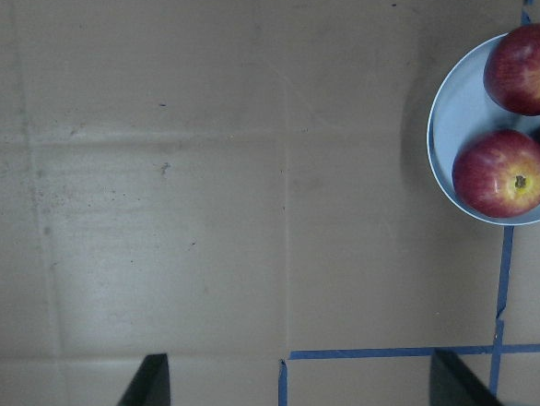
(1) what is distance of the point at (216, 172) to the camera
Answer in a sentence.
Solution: The z-distance from the camera to the point at (216, 172) is 0.432 metres.
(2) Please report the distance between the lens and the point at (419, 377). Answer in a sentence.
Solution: Looking through the camera, the point at (419, 377) is about 0.480 metres away.
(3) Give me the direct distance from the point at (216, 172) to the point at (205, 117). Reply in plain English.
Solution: Straight-line distance, the point at (216, 172) to the point at (205, 117): 0.054 metres.
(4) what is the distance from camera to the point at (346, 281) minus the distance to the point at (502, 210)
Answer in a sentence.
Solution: Compared with the point at (502, 210), the point at (346, 281) is farther from the lens by 0.075 metres.
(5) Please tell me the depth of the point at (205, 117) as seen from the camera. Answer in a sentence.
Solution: The camera sees the point at (205, 117) at a depth of 0.421 metres.
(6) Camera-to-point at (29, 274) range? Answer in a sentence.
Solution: Measured from the camera, the point at (29, 274) is 0.443 metres away.
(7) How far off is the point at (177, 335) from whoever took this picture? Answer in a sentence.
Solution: The range from the camera to the point at (177, 335) is 0.461 metres.
